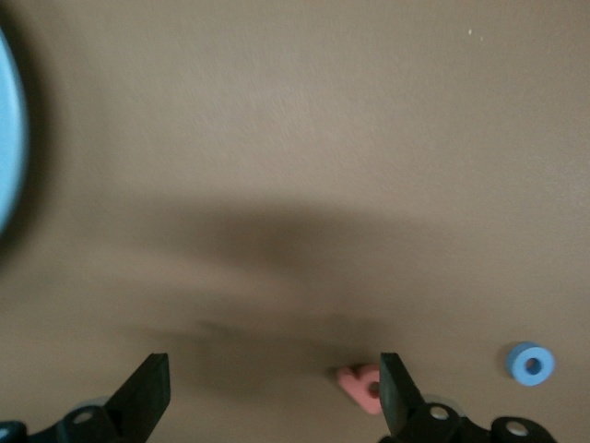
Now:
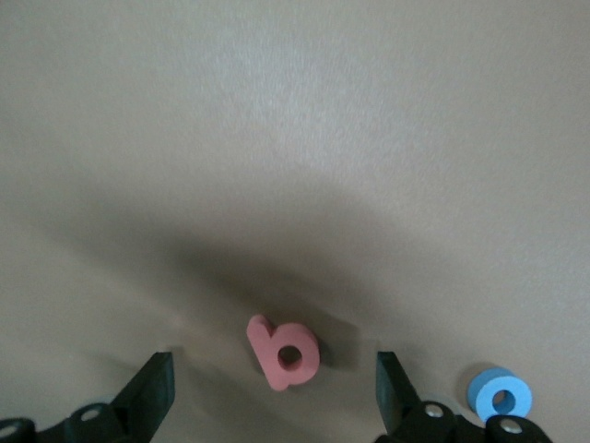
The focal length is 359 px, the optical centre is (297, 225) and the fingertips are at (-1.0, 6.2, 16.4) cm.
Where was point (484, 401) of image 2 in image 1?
[520, 369]
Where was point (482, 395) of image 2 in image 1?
[517, 365]
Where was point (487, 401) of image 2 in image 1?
[521, 367]
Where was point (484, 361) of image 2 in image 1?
[515, 334]
